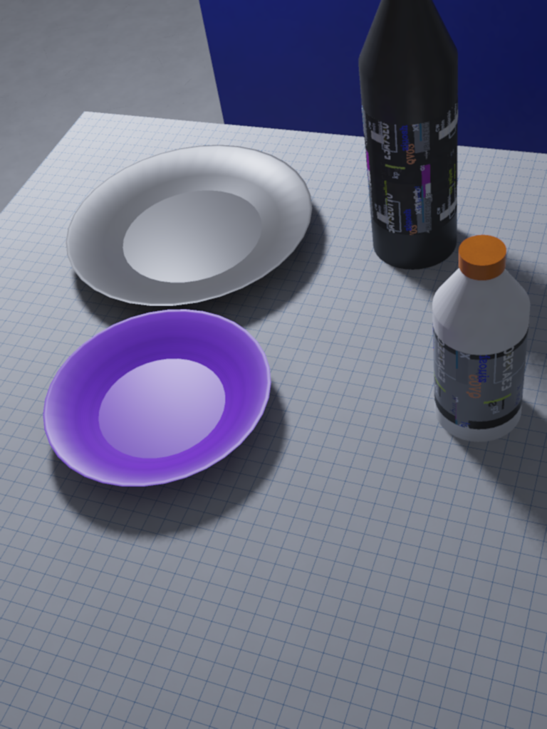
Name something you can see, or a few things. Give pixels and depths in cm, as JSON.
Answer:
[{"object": "plate", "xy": [157, 398], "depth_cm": 77.2}]

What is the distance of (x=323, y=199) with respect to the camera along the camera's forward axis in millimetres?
924

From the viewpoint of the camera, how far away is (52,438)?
2.406 feet

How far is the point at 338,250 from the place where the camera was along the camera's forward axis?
0.87m

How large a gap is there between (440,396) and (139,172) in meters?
0.43

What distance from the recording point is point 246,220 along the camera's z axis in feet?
2.99

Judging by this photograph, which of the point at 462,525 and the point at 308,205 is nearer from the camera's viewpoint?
the point at 462,525

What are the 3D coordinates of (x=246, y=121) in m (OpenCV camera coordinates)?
(-0.041, -0.378, 1.469)

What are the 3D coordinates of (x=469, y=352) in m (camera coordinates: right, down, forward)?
(0.131, -0.008, 0.635)

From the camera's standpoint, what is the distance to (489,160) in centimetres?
93.0

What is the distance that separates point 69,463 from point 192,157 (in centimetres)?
39.1

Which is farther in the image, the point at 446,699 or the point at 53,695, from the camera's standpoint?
the point at 53,695

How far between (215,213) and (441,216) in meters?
0.23

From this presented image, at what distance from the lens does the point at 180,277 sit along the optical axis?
869 millimetres

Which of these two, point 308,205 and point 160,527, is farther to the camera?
point 308,205

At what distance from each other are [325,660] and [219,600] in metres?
0.09

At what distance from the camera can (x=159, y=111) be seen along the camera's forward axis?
2.23m

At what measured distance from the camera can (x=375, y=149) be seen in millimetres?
764
